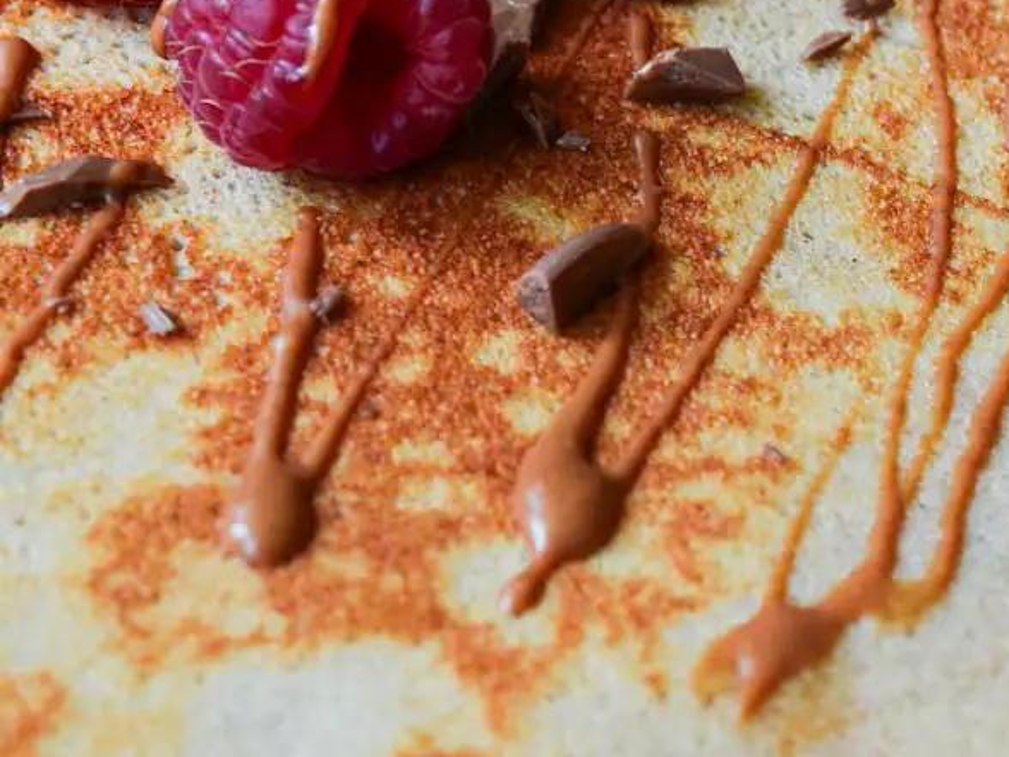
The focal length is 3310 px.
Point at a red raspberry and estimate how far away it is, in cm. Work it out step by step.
Pixel: (362, 55)
Edge pixels: (170, 23), (491, 55)
Apparent size = sqrt((491 - 170)^2 + (55 - 23)^2) = 323 px
Real size: about 2.0 cm
Depth = focal length * real size / apparent size = 3310 * 2.0 / 323 = 20.5 cm
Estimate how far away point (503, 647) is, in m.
0.196
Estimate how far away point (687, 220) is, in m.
0.220
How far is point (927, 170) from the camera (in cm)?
22.6
